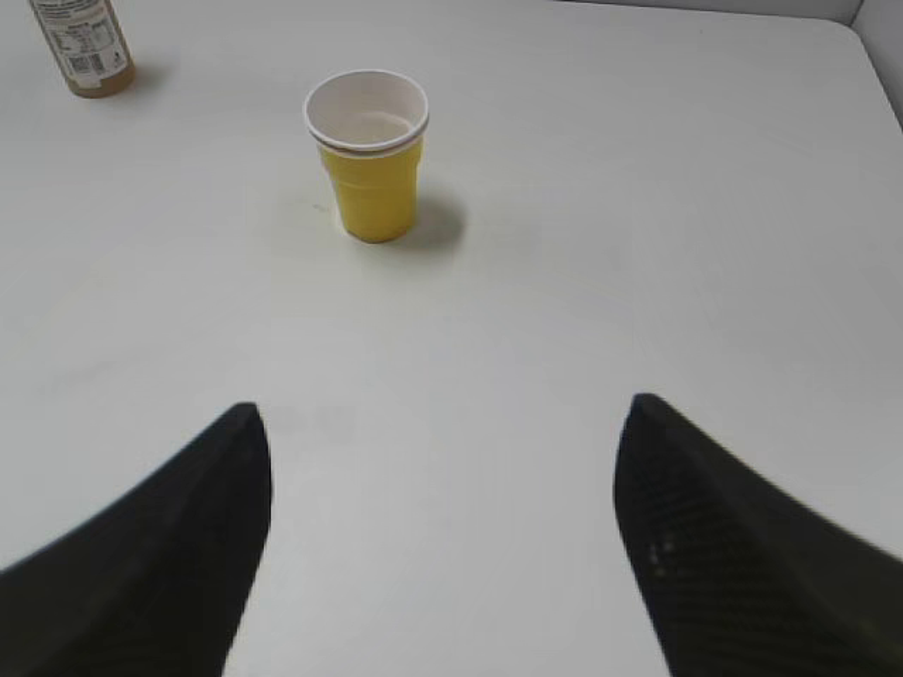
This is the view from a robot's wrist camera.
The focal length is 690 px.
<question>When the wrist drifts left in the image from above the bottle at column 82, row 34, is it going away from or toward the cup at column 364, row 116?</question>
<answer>away from</answer>
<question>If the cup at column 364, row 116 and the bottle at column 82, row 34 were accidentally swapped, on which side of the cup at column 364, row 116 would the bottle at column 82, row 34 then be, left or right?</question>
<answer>right</answer>
